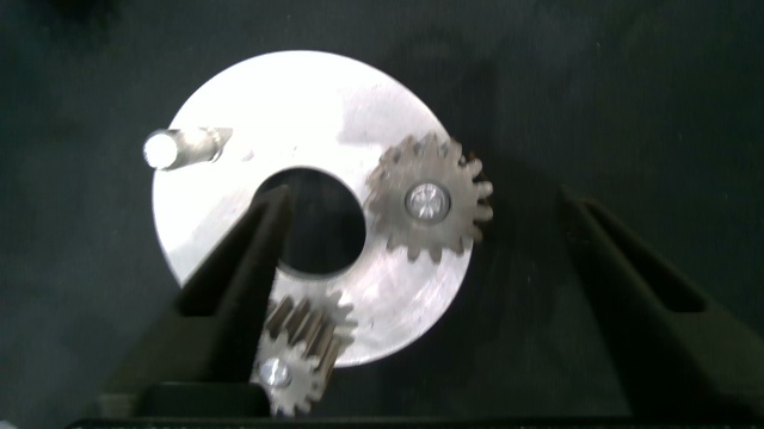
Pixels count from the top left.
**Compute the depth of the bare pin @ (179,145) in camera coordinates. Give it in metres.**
Maybe 0.133 metres.

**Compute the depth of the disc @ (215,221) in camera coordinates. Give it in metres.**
Maybe 0.167 metres.

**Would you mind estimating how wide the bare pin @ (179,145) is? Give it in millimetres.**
Best guess: 13 millimetres.

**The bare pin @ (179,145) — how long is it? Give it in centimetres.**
Probably 3.0 centimetres.

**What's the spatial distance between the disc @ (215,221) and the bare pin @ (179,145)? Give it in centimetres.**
~4.3 centimetres

